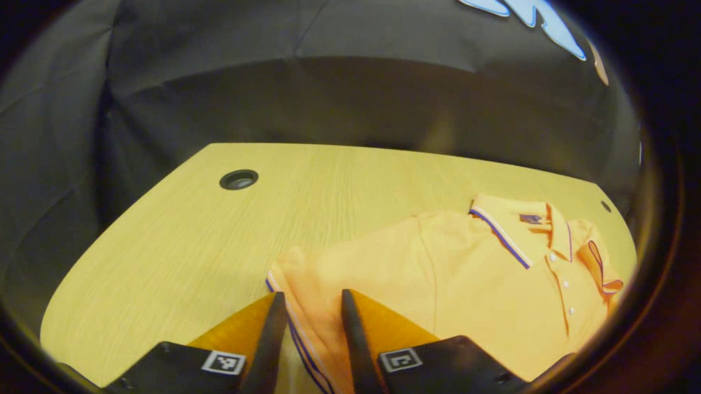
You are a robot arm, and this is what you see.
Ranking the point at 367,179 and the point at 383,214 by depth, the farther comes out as the point at 367,179.
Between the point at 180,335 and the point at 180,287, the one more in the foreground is the point at 180,335.
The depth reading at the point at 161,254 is 14 cm.
